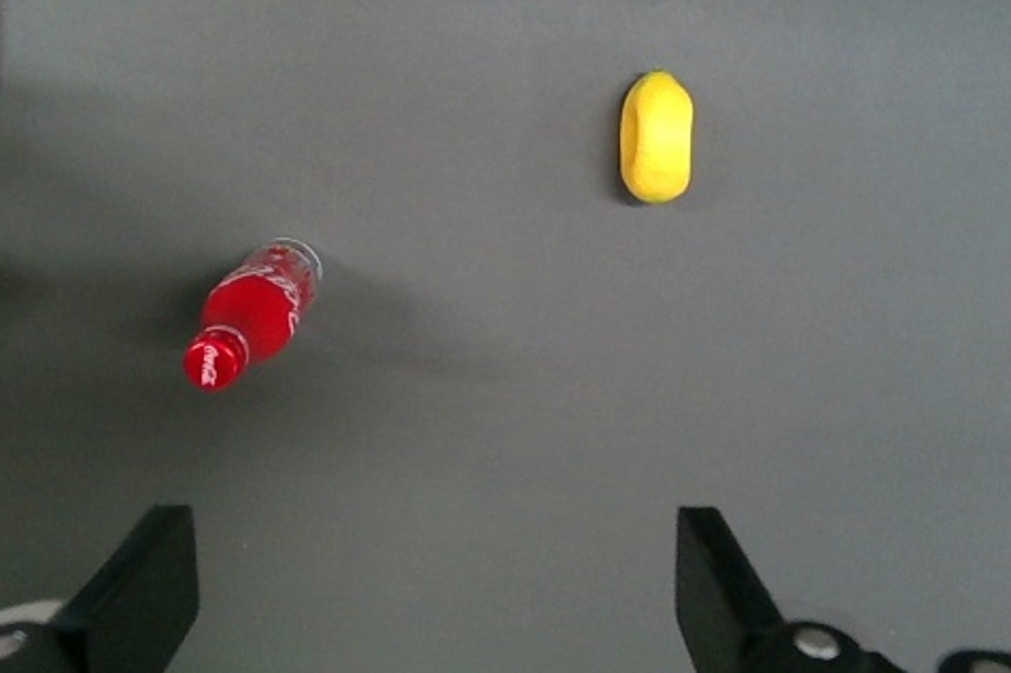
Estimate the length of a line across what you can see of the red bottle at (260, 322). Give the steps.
Real size ≈ 5.0 cm
Opposite edges: (220, 282), (283, 345)
Apparent size = √((283 - 220)² + (345 - 282)²) = 89 px
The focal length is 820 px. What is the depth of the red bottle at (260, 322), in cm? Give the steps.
Distance = focal length × real size / apparent size = 820 × 5.0 / 89 = 46.1 cm
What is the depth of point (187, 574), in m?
0.142
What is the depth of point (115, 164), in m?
0.567
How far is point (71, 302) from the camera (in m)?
0.585
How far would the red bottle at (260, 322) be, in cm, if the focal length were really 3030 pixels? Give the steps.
Distance = focal length × real size / apparent size = 3030 × 5.0 / 89 = 170.2 cm
